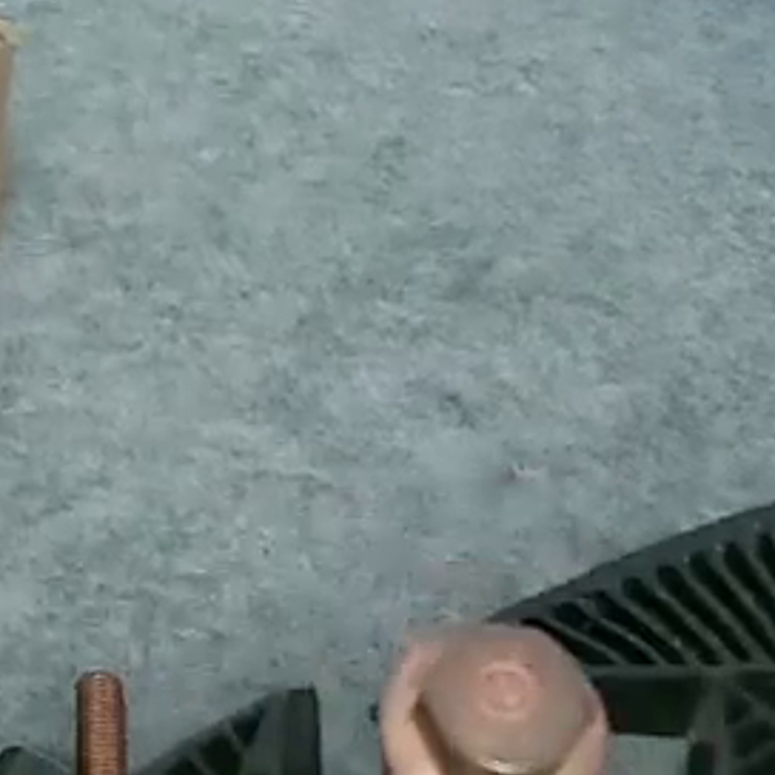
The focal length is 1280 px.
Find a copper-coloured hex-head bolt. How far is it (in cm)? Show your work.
Location: (494, 713)
Edge pixels: (383, 735), (608, 735)
Size in the image = 608 - 383 = 225 px
Real size ≈ 2.1 cm
Depth = focal length · real size / size in the image = 1280 · 2.1 / 225 = 11.9 cm
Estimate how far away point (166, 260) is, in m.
0.369
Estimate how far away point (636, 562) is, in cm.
14.7
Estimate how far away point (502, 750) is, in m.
0.115
